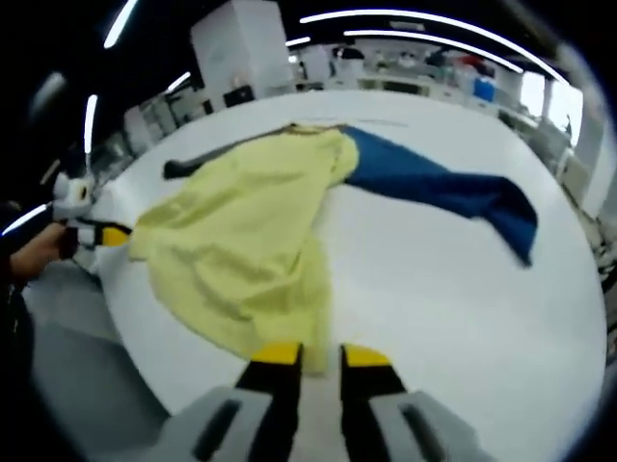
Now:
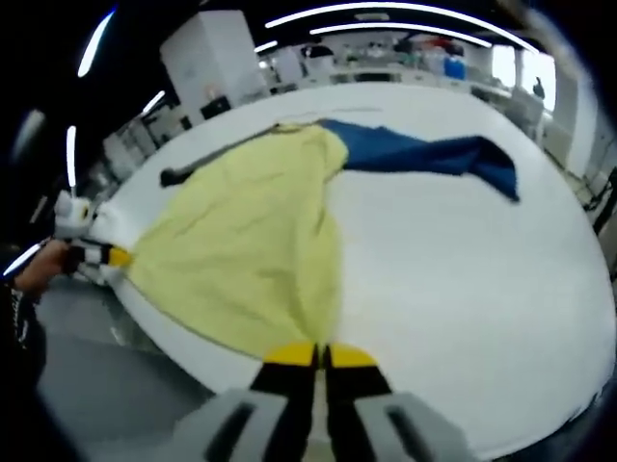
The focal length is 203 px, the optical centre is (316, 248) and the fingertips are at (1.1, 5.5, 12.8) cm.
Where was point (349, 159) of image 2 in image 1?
[355, 174]
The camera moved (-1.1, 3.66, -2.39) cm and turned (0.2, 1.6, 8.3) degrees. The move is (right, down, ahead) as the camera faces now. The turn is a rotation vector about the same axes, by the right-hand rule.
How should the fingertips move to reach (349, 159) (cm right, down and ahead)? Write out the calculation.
Same point in image 1: (355, 174)
Lens distortion: too large to triangulate
Depth by eye ~ 23.6 cm
Right of the camera ~ 4.2 cm
Down from the camera ~ -11.3 cm
From the fingertips = (right, down, depth) - fingertips = (4.2, -11.3, 23.6) - (1.1, 5.5, 12.8) = (3.1, -16.8, 10.8) cm
Would the fingertips close on that exact spot? no
